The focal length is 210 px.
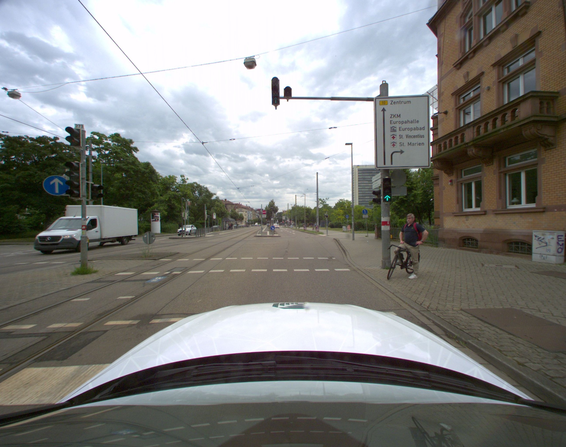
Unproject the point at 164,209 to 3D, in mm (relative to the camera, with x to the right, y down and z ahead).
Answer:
(-22987, -2363, 39678)

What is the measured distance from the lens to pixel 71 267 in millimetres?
7536

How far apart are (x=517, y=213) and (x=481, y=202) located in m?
1.50

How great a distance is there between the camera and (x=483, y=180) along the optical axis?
9.42 m

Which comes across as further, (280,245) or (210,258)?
(280,245)

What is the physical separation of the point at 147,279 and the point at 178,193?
45214 millimetres

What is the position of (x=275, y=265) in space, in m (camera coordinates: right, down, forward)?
(-0.44, 1.59, 7.80)

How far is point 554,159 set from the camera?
706cm

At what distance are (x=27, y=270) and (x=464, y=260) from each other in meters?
15.9

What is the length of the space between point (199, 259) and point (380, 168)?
8.24 meters

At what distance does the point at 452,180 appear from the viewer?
1099 centimetres

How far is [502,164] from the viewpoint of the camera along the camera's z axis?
876cm

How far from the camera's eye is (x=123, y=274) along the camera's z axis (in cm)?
664

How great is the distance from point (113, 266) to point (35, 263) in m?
4.47

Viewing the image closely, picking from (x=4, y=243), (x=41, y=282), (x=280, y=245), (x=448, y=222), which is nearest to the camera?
(x=41, y=282)

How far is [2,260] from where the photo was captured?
1040 cm

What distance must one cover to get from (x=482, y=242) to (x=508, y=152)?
3.74 m

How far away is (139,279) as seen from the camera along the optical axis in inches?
236

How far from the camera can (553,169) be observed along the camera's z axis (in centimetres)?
708

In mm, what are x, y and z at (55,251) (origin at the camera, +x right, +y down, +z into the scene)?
(-13469, 1668, 12319)

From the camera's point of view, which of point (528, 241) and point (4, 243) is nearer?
point (528, 241)

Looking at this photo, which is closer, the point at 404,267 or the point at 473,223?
the point at 404,267

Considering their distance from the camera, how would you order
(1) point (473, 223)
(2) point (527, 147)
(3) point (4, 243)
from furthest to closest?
(3) point (4, 243)
(1) point (473, 223)
(2) point (527, 147)
